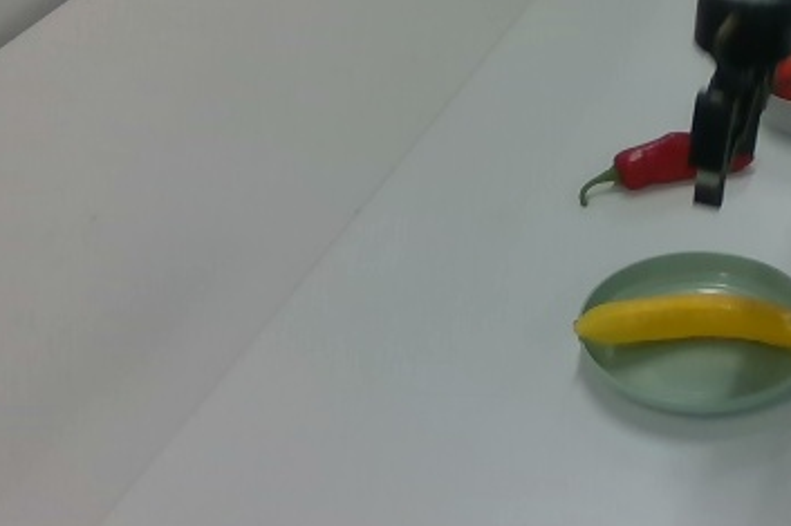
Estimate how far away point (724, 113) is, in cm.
95.5
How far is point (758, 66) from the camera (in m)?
0.97
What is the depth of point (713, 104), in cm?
95.7
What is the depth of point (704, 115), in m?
0.96
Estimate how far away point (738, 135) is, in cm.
99.4
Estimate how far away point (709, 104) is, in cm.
95.8
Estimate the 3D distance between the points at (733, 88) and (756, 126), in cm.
10.9
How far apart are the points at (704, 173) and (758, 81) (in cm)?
9.0
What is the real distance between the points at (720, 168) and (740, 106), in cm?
5.1
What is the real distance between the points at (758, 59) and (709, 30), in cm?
4.0
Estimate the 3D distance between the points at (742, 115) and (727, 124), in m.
0.04
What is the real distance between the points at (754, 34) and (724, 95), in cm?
4.8
